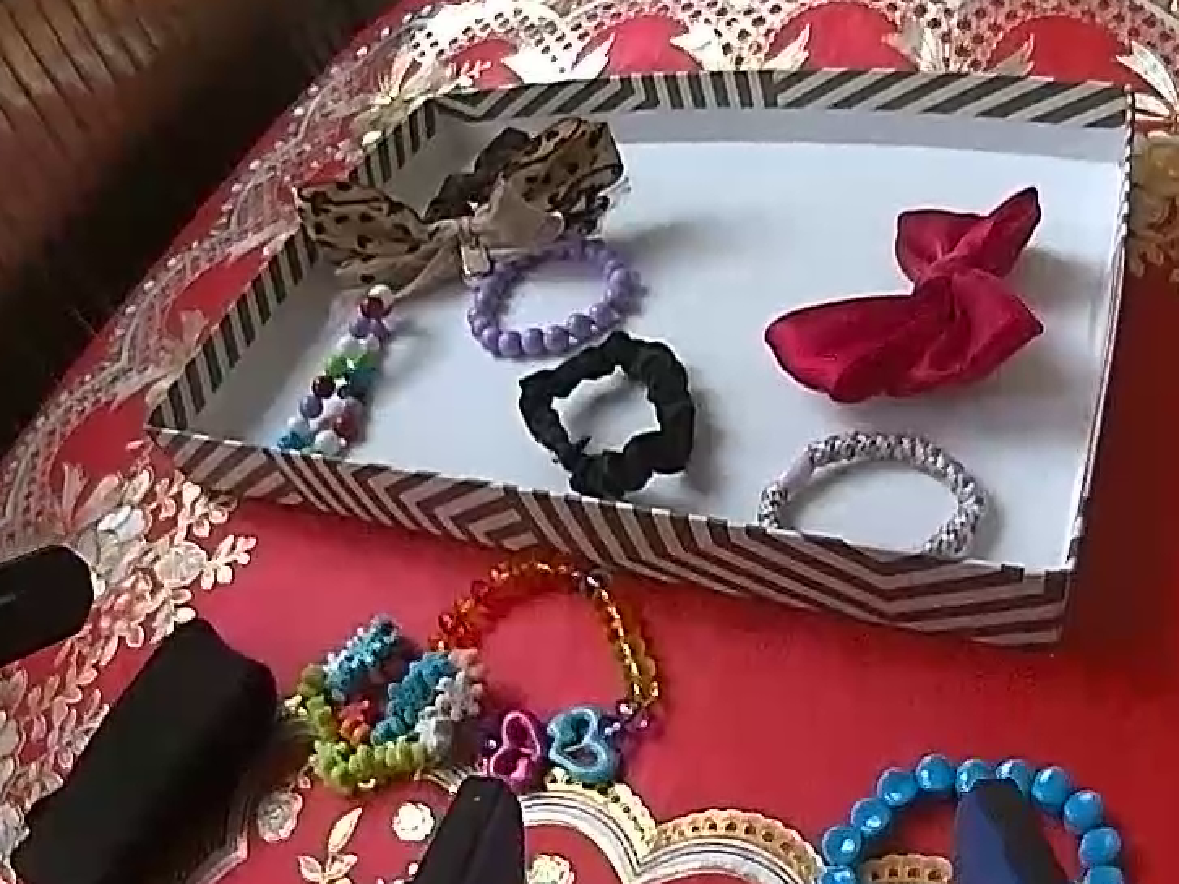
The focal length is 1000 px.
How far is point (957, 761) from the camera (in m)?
0.23
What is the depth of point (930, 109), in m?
0.36
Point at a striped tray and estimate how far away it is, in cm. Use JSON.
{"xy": [998, 604], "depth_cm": 22.7}
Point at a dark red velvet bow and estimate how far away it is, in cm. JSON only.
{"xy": [960, 318], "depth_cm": 28.2}
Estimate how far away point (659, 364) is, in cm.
31.6
